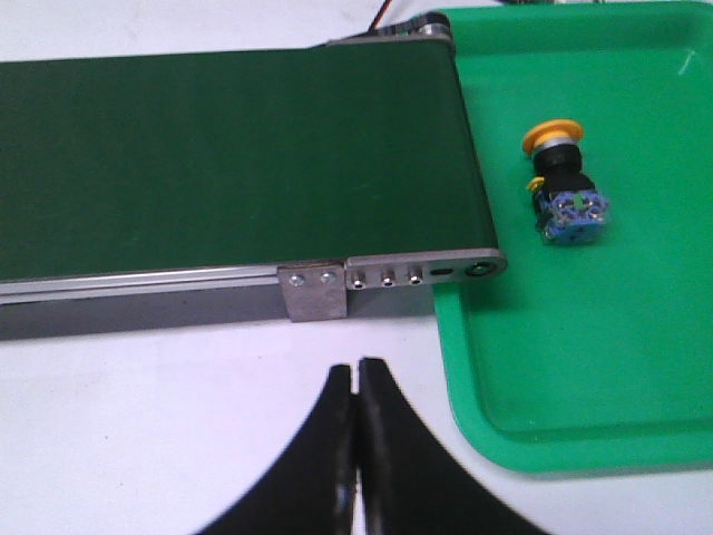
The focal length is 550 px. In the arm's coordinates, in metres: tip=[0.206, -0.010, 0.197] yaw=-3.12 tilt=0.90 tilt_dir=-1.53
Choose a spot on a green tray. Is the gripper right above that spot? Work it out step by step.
Green tray: pixel (577, 353)
Going straight down, the gripper lands at: (377, 511)
Gap right in the picture ≈ 0.115 m
Gap up in the picture ≈ 0.080 m
Picture right, in the arm's axes = (cos(yaw), sin(yaw)) = (cos(-3.12), sin(-3.12)) = (-1.000, -0.022)
Picture up, in the arm's axes = (-sin(yaw), cos(yaw)) = (0.022, -1.000)
Move = gap right × picture right + gap up × picture up = 0.115 × (-1.000, -0.022) + 0.080 × (0.022, -1.000) = (-0.113, -0.083) m
Goal = tip + move = (0.206, -0.010) + (-0.113, -0.083) = (0.093, -0.093) m
Length of the move = √((-0.113)² + (-0.083)²) = 0.140 m
Lined up (within 0.02 m)? 0.140 ≥ 0.02, so no
